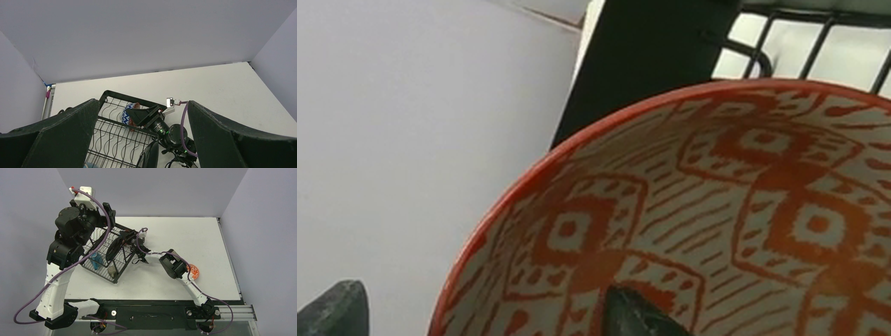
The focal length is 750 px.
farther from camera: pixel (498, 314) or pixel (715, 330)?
Pixel (715, 330)

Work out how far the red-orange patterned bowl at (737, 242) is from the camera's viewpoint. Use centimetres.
15.6 cm

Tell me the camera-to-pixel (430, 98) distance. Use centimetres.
55.5 cm

